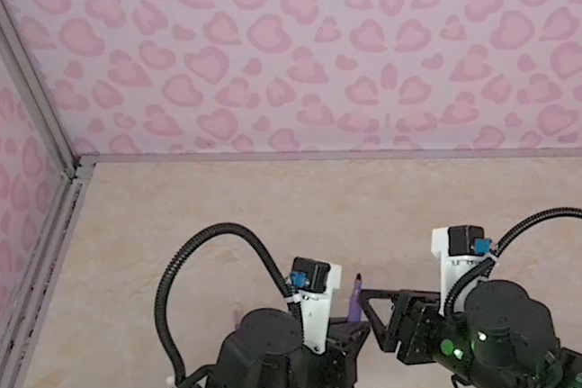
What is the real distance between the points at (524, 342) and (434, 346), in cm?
13.1
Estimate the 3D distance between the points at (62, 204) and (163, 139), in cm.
21.6
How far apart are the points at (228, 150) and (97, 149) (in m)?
0.245
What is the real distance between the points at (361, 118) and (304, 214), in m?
0.205
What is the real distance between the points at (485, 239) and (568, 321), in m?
0.418
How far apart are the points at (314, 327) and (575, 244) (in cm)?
59.3
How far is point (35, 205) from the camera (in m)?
1.180
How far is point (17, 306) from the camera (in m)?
1.094
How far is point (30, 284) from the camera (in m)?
1.117
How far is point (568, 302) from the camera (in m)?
1.036
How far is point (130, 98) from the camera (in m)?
1.170
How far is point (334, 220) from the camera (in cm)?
114.3
